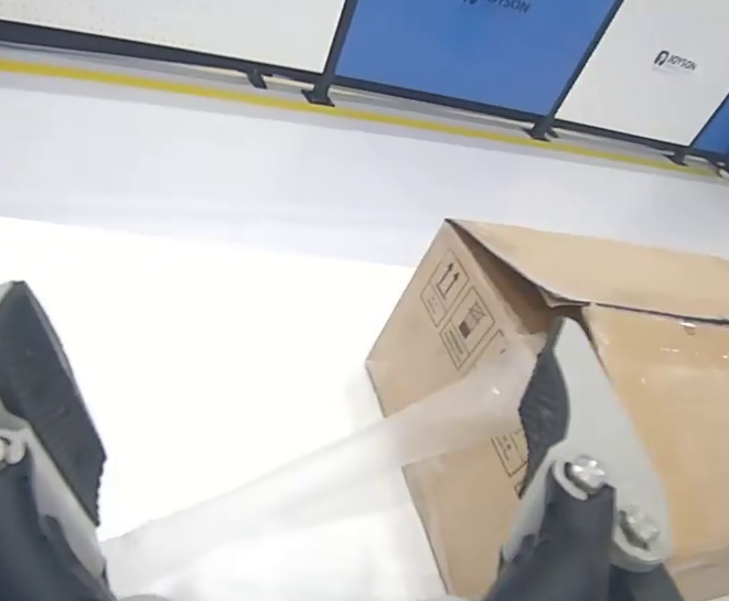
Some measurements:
How far off is point [356, 162] from whoever took this picture in metres?

2.22 metres

Say the depth of point [465, 135]. I need it in metres.

2.91 metres

Depth to point [595, 147], please. I need it in metres.

3.48 metres

